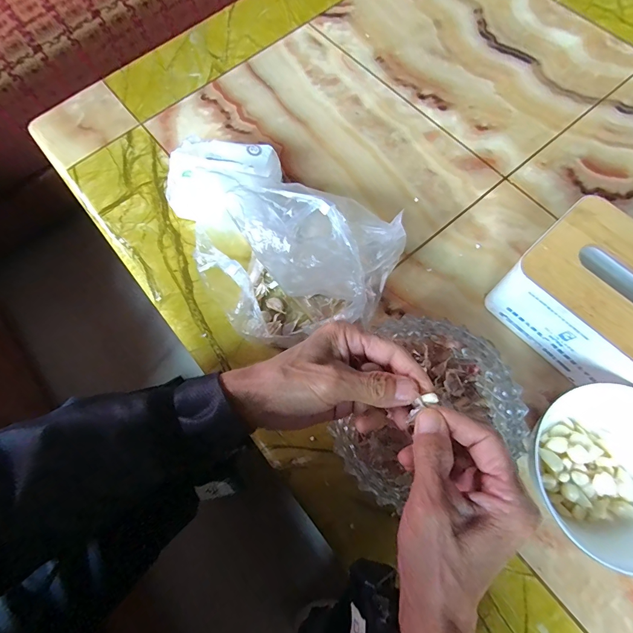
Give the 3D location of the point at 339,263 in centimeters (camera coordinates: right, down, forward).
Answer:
(1.9, -4.5, 30.4)

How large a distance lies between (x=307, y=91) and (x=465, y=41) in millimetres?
261

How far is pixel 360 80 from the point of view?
53.8cm

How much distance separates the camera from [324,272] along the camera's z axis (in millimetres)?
311

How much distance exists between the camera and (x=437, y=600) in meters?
0.201

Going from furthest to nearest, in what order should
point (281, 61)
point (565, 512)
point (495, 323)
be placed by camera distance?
point (281, 61)
point (495, 323)
point (565, 512)

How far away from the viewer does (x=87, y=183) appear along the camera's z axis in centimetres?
49.9

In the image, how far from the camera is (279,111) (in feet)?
1.704

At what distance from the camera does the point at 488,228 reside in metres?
0.443

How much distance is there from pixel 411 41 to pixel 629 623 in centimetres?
74.9

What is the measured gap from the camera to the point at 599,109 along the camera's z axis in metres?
0.496

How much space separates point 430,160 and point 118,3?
784mm

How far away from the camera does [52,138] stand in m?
0.525

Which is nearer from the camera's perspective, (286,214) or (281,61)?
(286,214)

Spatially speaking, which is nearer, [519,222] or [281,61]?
[519,222]

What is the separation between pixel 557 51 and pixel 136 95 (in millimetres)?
643

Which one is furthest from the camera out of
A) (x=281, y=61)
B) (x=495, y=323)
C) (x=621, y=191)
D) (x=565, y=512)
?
(x=281, y=61)

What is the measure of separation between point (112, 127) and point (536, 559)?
2.426ft

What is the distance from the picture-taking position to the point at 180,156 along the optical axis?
1.357 ft

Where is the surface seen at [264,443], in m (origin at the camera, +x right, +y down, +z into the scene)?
(-0.055, 0.135, 0.377)

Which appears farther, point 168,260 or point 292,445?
point 168,260

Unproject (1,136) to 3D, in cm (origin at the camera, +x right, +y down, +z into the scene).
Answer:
(-66.6, -38.1, 75.4)

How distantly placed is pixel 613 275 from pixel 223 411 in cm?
35.6
